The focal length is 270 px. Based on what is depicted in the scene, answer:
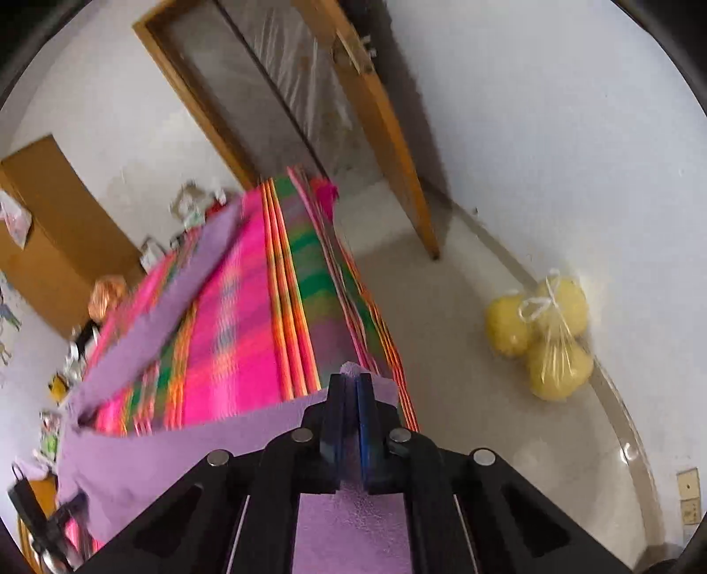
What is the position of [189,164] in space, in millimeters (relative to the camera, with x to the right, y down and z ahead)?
(-968, -871, 1252)

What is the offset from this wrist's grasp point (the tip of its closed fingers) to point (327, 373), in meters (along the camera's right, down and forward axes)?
(-0.017, 0.006, 0.050)

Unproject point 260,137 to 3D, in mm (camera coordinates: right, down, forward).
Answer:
(-588, -1129, 1453)

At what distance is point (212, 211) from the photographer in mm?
1300

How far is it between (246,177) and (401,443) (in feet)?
5.605

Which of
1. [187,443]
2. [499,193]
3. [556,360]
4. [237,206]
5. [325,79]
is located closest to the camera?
[187,443]

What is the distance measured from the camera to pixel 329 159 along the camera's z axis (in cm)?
168.0

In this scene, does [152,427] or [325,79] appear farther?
[325,79]

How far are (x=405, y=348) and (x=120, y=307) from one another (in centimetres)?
95.0

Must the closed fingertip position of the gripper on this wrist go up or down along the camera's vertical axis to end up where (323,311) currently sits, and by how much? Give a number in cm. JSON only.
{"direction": "up", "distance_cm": 3.5}

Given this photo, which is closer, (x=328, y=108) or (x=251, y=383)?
(x=251, y=383)

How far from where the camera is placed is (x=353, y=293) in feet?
0.839

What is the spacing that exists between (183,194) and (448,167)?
4.741 feet

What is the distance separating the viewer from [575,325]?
50.4 cm

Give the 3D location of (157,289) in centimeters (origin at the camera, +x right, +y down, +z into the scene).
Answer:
(-41.2, -4.3, 47.3)

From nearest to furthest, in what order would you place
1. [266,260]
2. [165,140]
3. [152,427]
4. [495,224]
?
1. [152,427]
2. [266,260]
3. [495,224]
4. [165,140]

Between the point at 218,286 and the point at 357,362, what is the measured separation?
0.243 metres

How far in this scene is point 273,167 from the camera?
5.338 feet

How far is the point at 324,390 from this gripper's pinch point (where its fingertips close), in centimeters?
4.2

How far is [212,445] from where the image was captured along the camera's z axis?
16.3cm

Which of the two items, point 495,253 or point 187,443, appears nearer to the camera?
point 187,443

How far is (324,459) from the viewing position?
0.073 meters

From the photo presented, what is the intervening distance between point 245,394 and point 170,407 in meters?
0.115

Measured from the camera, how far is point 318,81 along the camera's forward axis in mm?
1257

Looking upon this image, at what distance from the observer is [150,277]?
57.6cm

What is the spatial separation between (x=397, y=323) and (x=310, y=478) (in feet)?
3.205

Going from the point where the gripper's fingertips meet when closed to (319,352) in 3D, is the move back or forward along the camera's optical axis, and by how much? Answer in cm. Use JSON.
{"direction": "forward", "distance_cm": 6.5}
